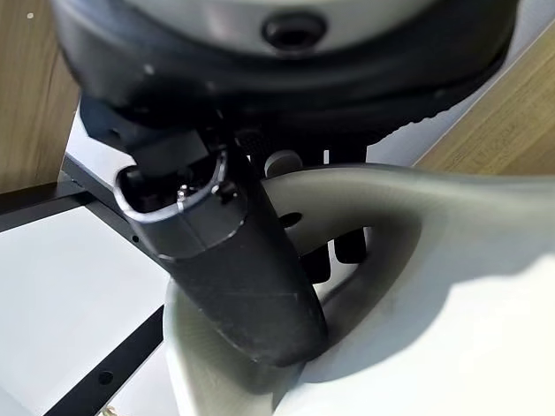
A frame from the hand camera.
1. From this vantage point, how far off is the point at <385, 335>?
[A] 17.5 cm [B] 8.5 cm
[B] 8.5 cm
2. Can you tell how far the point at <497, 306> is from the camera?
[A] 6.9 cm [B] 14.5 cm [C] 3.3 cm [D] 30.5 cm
[A] 6.9 cm
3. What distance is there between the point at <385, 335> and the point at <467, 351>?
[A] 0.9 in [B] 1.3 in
[A] 0.9 in
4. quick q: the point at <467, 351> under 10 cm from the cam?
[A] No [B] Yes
[B] Yes
